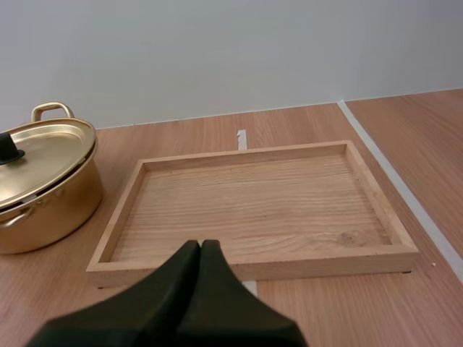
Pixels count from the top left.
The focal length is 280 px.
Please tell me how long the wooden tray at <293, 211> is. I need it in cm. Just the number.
26.0

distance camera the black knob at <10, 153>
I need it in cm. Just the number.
27.7

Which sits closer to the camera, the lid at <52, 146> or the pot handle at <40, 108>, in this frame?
lid

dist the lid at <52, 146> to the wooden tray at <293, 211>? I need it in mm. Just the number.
266

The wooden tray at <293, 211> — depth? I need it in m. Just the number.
0.272

